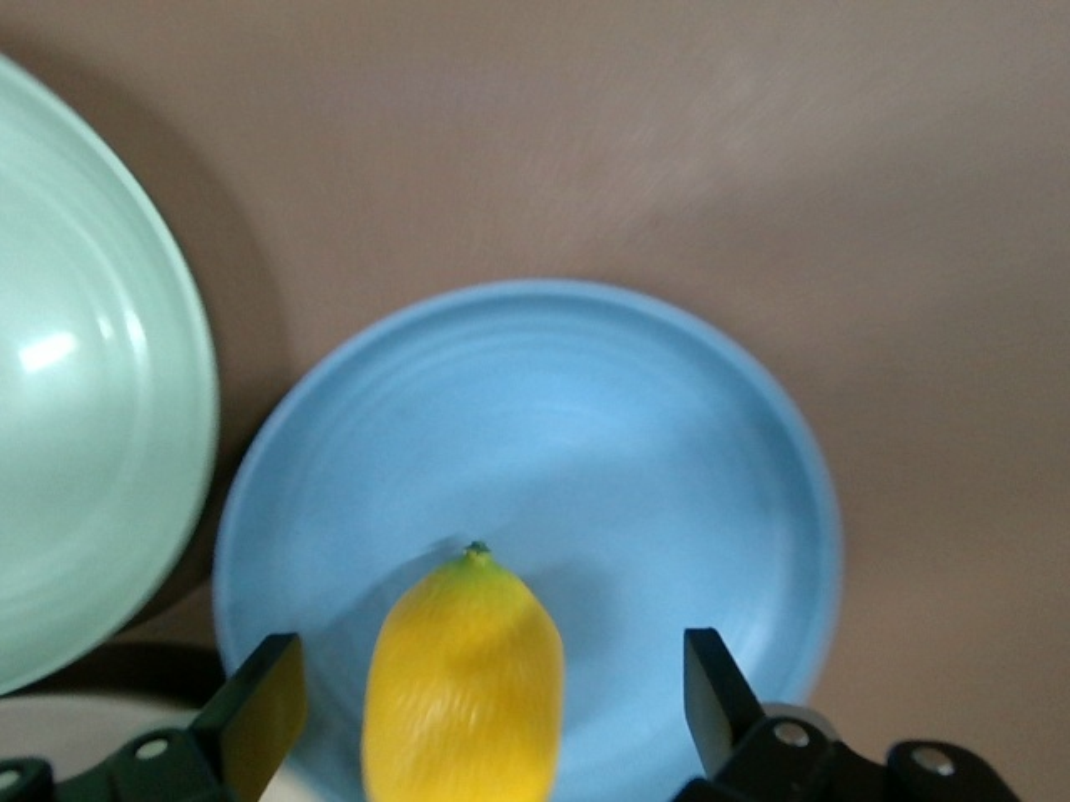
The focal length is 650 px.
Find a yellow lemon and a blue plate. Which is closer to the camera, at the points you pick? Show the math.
Yellow lemon: pixel (463, 685), depth: about 17.7 cm
Blue plate: pixel (552, 420), depth: about 21.2 cm
Compare the depths: 17.7 < 21.2
Closer: yellow lemon
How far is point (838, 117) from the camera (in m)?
0.211
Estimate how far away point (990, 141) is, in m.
0.217
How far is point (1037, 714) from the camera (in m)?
0.259
